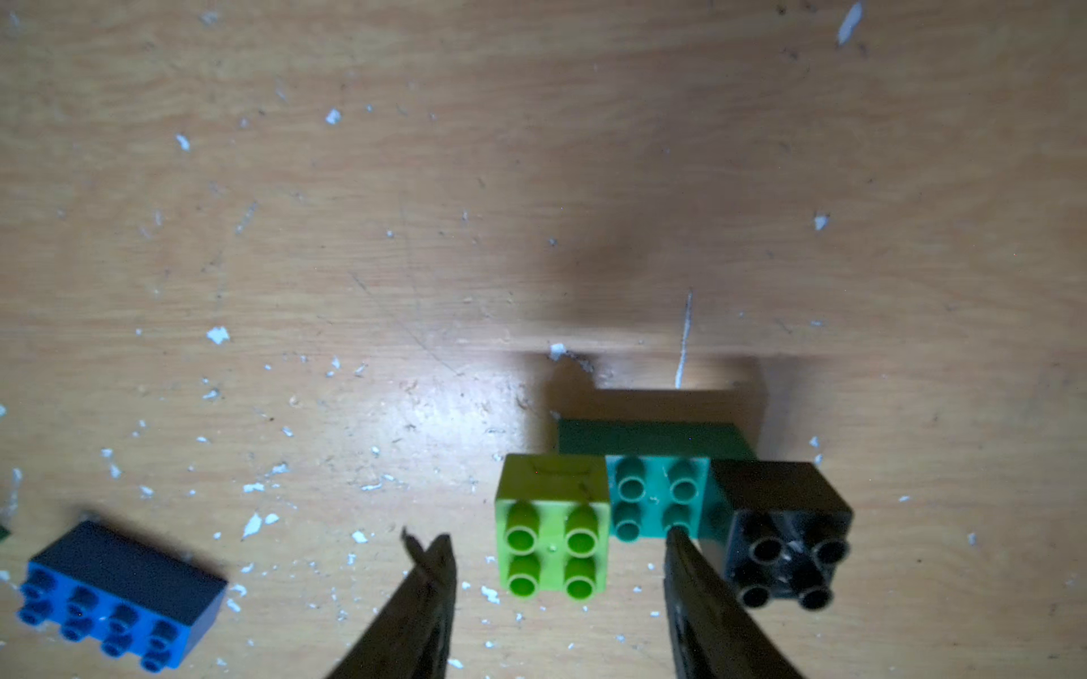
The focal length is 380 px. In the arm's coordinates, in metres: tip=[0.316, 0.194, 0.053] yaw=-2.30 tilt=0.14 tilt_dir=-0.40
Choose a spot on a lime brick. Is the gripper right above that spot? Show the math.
Lime brick: pixel (552, 529)
Spot straight below the gripper: (553, 544)
Offset right in the image ≈ 0.000 m
Offset up in the image ≈ 0.004 m
Image right, in the arm's axes = (cos(yaw), sin(yaw)) = (cos(-2.30), sin(-2.30)) = (-0.666, -0.746)
Image up, in the arm's axes = (-sin(yaw), cos(yaw)) = (0.746, -0.666)
Move = offset right × image right + offset up × image up = 0.000 × (-0.666, -0.746) + 0.004 × (0.746, -0.666) = (0.003, -0.003) m
Target = tip + move = (0.316, 0.194) + (0.003, -0.003) = (0.319, 0.191) m
Length of the move = √(0.003² + (-0.003)²) = 0.004 m
Lined up (within 0.02 m)? 0.004 < 0.02, so yes
